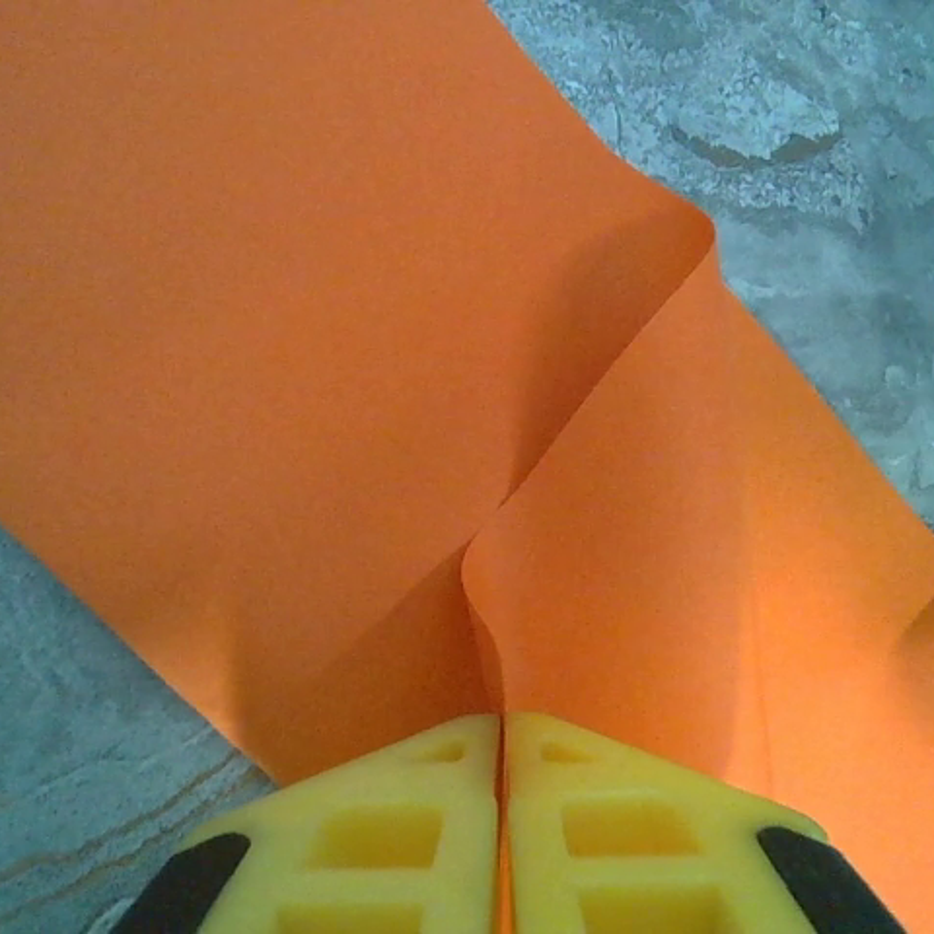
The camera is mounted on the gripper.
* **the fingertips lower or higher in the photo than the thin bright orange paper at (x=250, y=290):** Lower
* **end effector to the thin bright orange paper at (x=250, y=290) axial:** 2.5 cm
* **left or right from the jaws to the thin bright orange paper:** Left
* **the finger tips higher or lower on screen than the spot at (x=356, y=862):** Higher
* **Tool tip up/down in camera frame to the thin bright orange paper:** Up
